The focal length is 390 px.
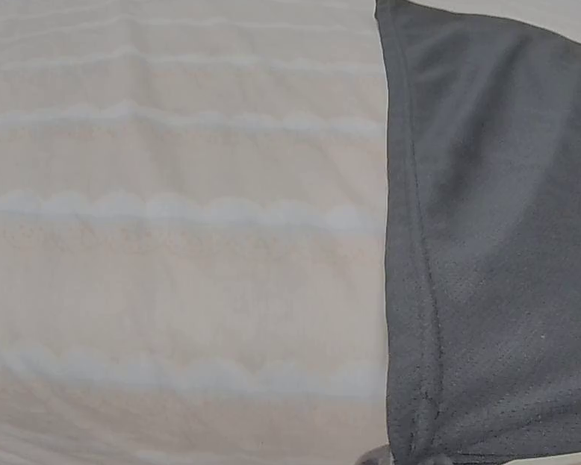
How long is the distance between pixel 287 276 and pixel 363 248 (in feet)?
0.117

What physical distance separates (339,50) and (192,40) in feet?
0.400

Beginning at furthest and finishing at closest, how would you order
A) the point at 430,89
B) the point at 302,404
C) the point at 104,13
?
the point at 104,13 > the point at 430,89 > the point at 302,404

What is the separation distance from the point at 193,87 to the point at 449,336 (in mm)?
225

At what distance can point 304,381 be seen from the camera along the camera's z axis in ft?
0.479

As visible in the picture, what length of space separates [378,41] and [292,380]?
29.5cm

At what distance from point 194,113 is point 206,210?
85mm

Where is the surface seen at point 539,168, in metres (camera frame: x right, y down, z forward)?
(0.138, -0.039, 0.187)

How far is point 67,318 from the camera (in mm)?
159

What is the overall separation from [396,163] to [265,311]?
4.20 inches

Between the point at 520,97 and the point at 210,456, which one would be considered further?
the point at 520,97

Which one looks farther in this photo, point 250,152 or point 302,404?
point 250,152

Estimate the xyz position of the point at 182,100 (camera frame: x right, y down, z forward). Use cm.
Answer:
(-7.2, -8.4, 25.0)

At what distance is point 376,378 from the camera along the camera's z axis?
14.3cm

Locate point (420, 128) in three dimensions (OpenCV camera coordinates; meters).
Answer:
(0.074, -0.062, 0.215)

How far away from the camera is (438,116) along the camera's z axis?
0.220 m

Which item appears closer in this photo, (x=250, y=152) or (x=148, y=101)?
(x=250, y=152)

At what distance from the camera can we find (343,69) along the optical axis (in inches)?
11.00

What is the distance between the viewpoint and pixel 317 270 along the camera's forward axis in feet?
0.535

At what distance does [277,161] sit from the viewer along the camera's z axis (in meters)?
0.208

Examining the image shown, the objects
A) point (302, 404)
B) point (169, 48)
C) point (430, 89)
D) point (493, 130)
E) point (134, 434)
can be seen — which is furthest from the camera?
point (169, 48)

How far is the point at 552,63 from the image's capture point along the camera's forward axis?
0.873 feet

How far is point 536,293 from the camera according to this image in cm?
14.2
